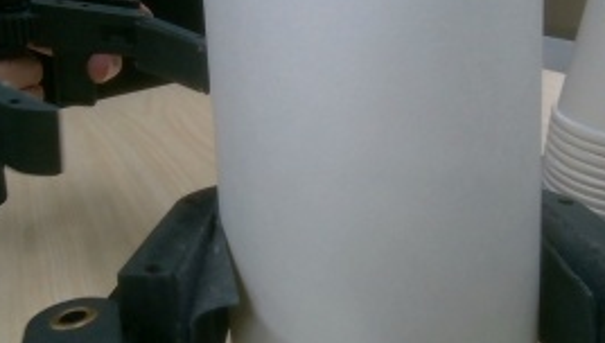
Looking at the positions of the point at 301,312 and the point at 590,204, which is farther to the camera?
the point at 590,204

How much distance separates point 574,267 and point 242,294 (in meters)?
0.048

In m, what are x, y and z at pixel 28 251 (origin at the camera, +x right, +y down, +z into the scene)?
(-0.149, 0.044, 0.271)

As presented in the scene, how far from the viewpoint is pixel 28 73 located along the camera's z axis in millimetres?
224

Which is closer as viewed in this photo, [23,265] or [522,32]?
[522,32]

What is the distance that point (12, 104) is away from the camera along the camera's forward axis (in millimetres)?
144

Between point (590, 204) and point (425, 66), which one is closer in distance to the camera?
point (425, 66)

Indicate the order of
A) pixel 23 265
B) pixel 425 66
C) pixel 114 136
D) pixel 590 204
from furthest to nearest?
pixel 114 136, pixel 23 265, pixel 590 204, pixel 425 66

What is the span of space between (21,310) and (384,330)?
0.732 feet

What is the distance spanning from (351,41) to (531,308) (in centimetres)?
4.7

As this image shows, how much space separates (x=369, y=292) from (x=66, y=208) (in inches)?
11.52

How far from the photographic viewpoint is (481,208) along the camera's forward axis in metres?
0.062

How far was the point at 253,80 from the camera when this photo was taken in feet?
0.211

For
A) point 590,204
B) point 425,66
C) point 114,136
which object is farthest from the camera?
point 114,136

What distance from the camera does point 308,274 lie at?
0.062m

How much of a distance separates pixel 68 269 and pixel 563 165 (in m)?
0.251

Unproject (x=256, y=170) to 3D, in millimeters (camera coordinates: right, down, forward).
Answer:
(-6, 0, 65)

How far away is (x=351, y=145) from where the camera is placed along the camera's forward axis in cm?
5.9

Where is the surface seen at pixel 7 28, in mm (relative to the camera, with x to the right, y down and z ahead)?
(-120, -58, 207)

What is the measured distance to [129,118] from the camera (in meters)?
0.443

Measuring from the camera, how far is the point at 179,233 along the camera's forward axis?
2.73 inches

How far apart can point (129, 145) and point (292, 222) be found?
0.354 metres

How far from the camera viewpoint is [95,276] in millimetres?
246
